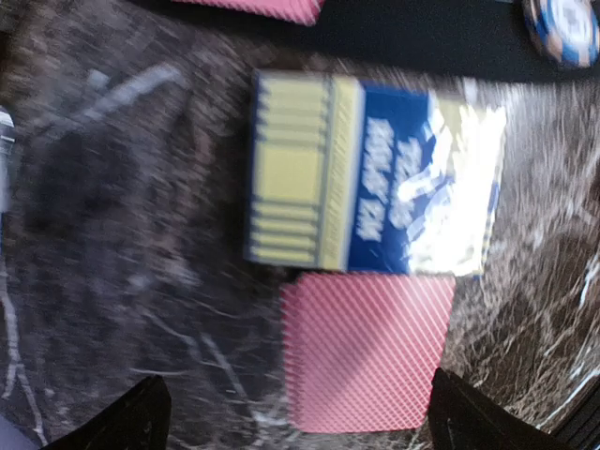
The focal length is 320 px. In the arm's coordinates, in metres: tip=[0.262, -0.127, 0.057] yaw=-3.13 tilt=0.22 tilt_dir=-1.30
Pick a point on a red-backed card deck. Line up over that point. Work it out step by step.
Red-backed card deck: at (366, 333)
Spot straight below the gripper: (303, 336)
Gap right in the image ≈ 0.026 m
Gap up in the image ≈ 0.002 m
Image right, in the arm's axes = (cos(yaw), sin(yaw)) = (cos(-3.13), sin(-3.13)) = (-1.000, -0.012)
Image up, in the arm's axes = (-sin(yaw), cos(yaw)) = (0.012, -1.000)
Move = gap right * image right + gap up * image up = 0.026 * (-1.000, -0.012) + 0.002 * (0.012, -1.000) = (-0.026, -0.002) m
Target = tip + move = (0.262, -0.127) + (-0.026, -0.002) = (0.236, -0.129) m
Length of the move = sqrt((-0.026)^2 + (-0.002)^2) = 0.026 m
Lined up before moving (within 0.02 m)? 0.026 >= 0.02, so no
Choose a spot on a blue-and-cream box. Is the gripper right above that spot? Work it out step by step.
Blue-and-cream box: at (376, 178)
Spot straight below the gripper: (303, 336)
Gap right in the image ≈ 0.025 m
Gap up in the image ≈ 0.066 m
Image right, in the arm's axes = (cos(yaw), sin(yaw)) = (cos(-3.13), sin(-3.13)) = (-1.000, -0.012)
Image up, in the arm's axes = (-sin(yaw), cos(yaw)) = (0.012, -1.000)
Move = gap right * image right + gap up * image up = 0.025 * (-1.000, -0.012) + 0.066 * (0.012, -1.000) = (-0.024, -0.066) m
Target = tip + move = (0.262, -0.127) + (-0.024, -0.066) = (0.238, -0.193) m
Length of the move = sqrt((-0.024)^2 + (-0.066)^2) = 0.070 m
Lined up (within 0.02 m)? 0.070 >= 0.02, so no
